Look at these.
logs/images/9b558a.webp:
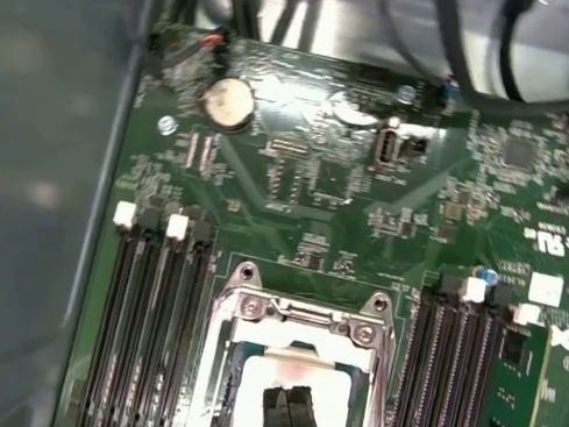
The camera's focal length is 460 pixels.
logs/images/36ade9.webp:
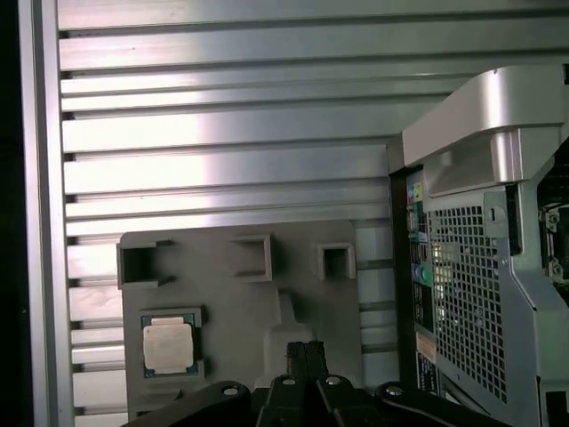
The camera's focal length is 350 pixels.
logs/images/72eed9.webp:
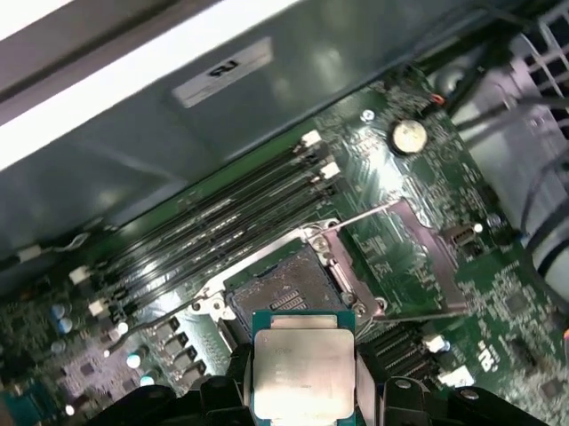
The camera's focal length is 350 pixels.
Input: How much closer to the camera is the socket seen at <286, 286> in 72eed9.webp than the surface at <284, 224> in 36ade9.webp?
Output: 123 mm
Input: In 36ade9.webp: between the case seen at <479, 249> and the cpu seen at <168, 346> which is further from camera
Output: the cpu
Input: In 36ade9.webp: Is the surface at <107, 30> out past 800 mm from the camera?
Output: no
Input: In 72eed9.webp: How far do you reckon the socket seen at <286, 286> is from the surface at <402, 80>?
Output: 143 mm
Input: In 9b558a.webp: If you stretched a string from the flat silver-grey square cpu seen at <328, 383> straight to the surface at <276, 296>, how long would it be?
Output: 39 mm
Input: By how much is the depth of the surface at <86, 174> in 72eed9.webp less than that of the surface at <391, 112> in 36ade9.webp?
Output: 221 mm
